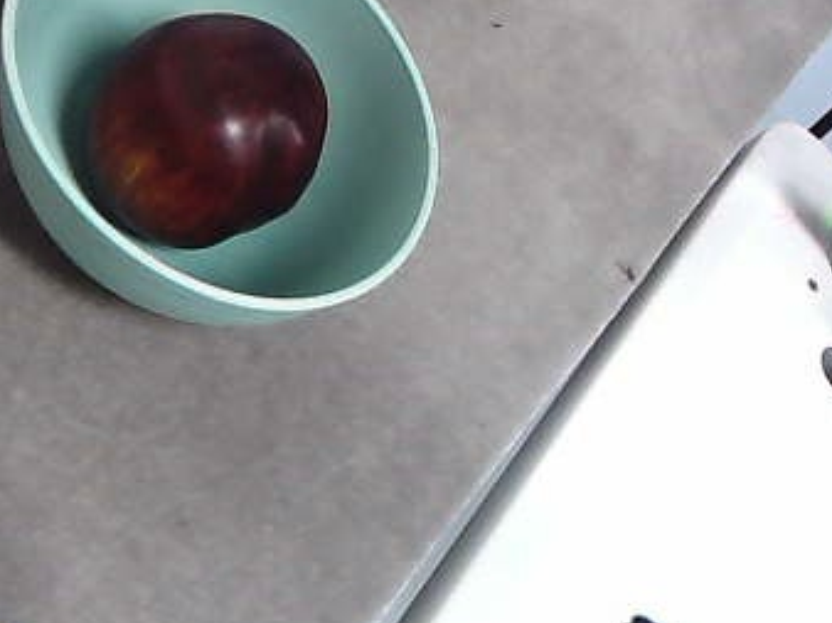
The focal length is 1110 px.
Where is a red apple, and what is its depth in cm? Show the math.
Location: (210, 112)
Endpoints: (92, 131), (323, 131)
Size in the image = 323 − 92 = 231 px
Actual size ≈ 6.1 cm
Distance = focal length × actual size ÷ size in the image = 1110 × 6.1 ÷ 231 = 29.3 cm
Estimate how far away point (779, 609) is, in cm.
40.0
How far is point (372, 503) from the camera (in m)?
0.331
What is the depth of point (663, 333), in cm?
41.8
